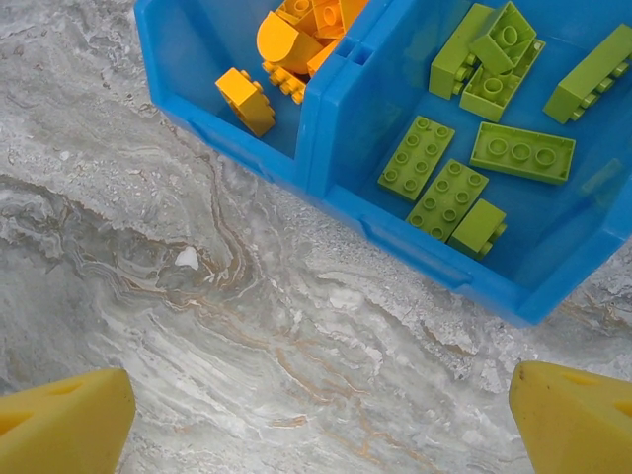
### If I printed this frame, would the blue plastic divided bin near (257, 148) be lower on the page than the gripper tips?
no

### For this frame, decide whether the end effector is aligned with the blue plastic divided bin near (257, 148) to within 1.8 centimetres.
no

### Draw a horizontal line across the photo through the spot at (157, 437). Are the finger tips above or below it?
above

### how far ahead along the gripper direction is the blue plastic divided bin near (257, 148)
~19.7 centimetres

